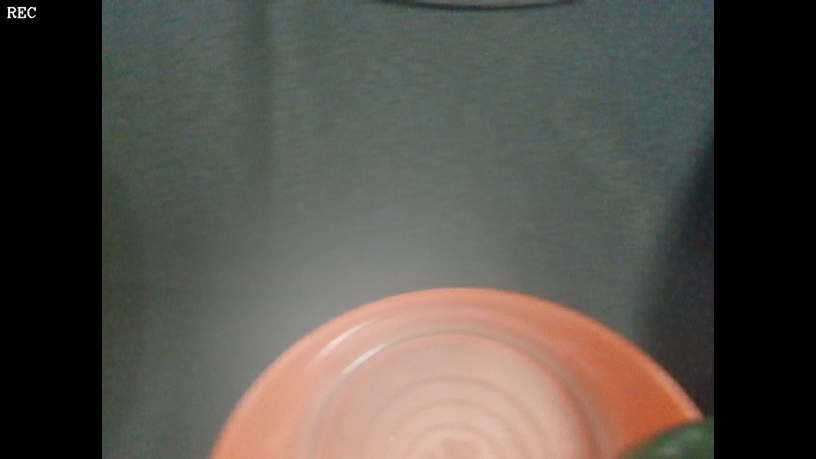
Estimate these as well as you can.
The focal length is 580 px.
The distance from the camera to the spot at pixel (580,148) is 6.8 in.
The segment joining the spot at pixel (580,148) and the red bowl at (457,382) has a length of 3.1 in.
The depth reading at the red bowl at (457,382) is 6.8 in.
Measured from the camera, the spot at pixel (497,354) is 6.8 in away.
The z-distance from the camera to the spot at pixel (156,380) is 6.9 in.
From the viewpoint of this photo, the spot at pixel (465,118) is 6.8 in away.
